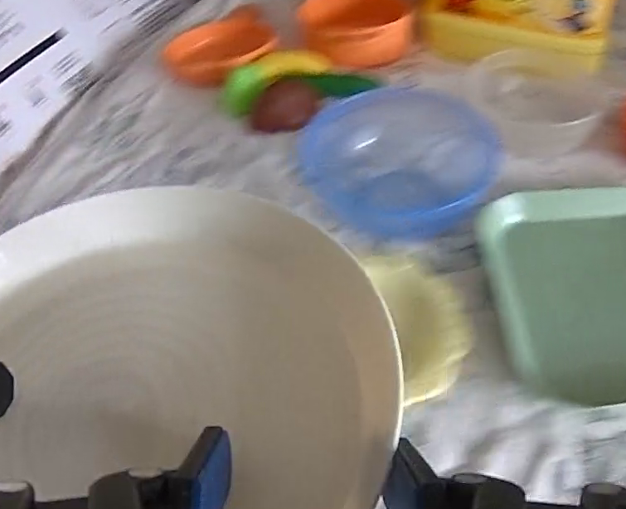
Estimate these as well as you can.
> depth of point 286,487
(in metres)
0.146
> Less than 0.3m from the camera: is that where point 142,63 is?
No.
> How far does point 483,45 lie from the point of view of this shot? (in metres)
0.441
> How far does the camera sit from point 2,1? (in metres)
0.501
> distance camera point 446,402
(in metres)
0.265
